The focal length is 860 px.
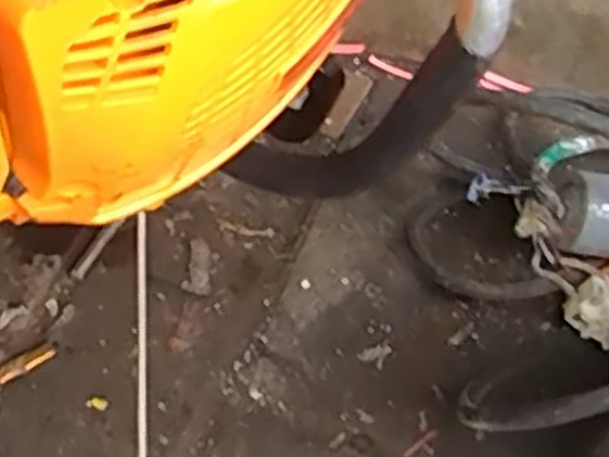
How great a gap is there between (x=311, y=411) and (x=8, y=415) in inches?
6.92

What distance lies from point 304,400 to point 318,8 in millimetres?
271

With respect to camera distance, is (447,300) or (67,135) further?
(447,300)

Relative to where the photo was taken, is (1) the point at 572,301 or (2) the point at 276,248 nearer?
(1) the point at 572,301

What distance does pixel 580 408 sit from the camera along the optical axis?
37.4 cm

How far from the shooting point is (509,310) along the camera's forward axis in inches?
22.19

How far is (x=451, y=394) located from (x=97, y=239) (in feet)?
0.835

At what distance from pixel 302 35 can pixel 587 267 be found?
11.21 inches

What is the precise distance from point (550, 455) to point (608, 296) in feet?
0.329

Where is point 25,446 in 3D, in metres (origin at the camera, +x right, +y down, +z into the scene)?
(-0.158, 0.124, 0.499)

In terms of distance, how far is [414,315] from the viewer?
56.0cm

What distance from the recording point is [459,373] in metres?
0.537

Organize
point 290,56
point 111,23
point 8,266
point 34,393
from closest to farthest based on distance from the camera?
1. point 111,23
2. point 290,56
3. point 34,393
4. point 8,266

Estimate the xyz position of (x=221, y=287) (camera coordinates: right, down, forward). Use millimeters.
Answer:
(-54, 38, 569)

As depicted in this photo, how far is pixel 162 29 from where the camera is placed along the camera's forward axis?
0.895 feet

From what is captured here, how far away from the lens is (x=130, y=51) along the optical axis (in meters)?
0.272

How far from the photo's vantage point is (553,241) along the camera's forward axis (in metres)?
0.531

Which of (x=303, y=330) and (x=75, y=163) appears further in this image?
(x=303, y=330)

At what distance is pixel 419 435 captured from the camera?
51.2 cm

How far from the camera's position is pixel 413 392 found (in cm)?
52.8

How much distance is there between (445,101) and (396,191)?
10.59 inches

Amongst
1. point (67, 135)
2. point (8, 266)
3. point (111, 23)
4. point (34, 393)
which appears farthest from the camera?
point (8, 266)

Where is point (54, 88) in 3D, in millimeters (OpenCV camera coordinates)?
(-78, -44, 271)
